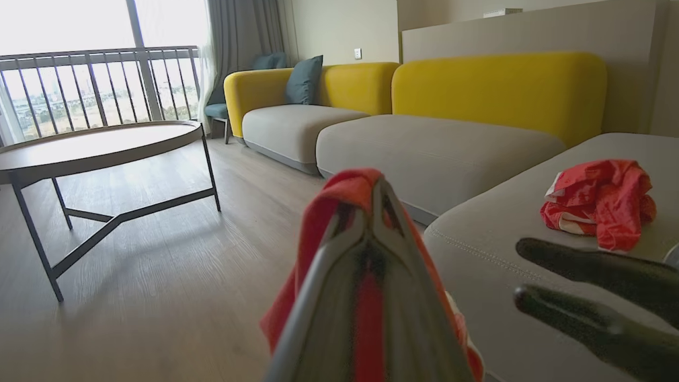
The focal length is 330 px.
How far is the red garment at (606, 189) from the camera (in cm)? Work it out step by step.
True size ~ 13.3 cm
Opposite edges: (589, 234), (618, 159)
Size in the image = sqrt((618 - 589)**2 + (234 - 159)**2) = 80 px
Depth = focal length * true size / size in the image = 330 * 13.3 / 80 = 54.9 cm
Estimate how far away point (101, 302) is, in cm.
100.4
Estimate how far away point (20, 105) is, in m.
2.429
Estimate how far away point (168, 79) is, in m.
3.116
